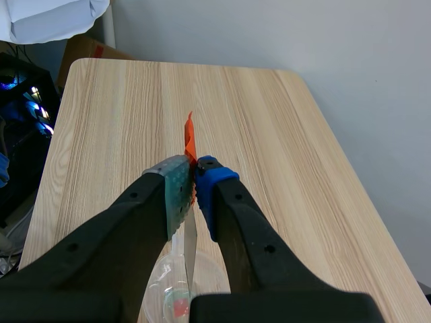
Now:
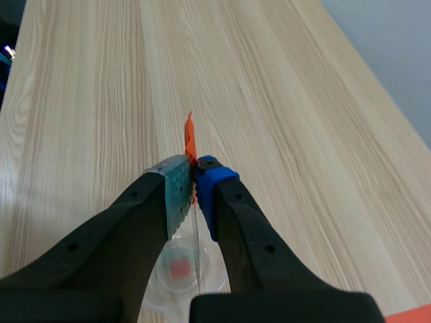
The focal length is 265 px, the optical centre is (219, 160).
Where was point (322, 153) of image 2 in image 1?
[298, 219]
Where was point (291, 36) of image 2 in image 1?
[281, 115]
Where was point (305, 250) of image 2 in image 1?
hidden
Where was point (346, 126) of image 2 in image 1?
[319, 197]
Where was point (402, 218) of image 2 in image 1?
[357, 278]
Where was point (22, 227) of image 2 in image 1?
hidden
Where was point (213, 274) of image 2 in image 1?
hidden
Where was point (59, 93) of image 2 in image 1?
[92, 151]
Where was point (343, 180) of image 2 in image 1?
[313, 243]
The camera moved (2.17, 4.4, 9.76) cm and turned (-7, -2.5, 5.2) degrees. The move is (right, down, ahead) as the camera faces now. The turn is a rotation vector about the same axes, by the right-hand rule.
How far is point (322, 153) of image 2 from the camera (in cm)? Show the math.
Same point in image 1: (298, 219)
Lens distortion: small
Corrected for the turn = (298, 219) rotated by (7, 2.5, -5.2) degrees = (313, 179)
Shift in y = 179 - 153 = 26 px
Pixels from centre = 179 - 160 = 19 px
Depth = (focal length * move down - pixels from centre * move ahead) / shift = (265 * 4.4 - 19 * 9.76) / 26 = (1166 - 185.44) / 26 = 980.56 / 26 = 37.7 cm
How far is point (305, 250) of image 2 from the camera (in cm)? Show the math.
Same point in image 1: hidden, so can't triangulate
Estimated depth ≈ 29.9 cm
